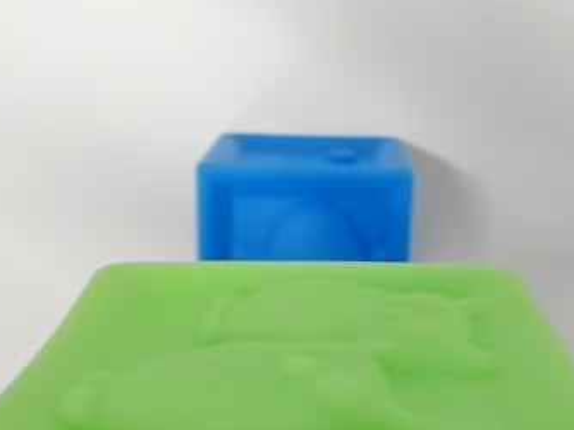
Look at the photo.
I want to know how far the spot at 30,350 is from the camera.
28.4 centimetres
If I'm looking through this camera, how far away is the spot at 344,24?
25.8 centimetres
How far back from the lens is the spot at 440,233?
27.0 centimetres
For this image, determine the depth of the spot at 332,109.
26.4 centimetres
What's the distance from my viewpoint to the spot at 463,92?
26.1 centimetres
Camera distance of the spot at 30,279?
27.8 centimetres
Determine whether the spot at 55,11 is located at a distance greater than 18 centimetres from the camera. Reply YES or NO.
YES
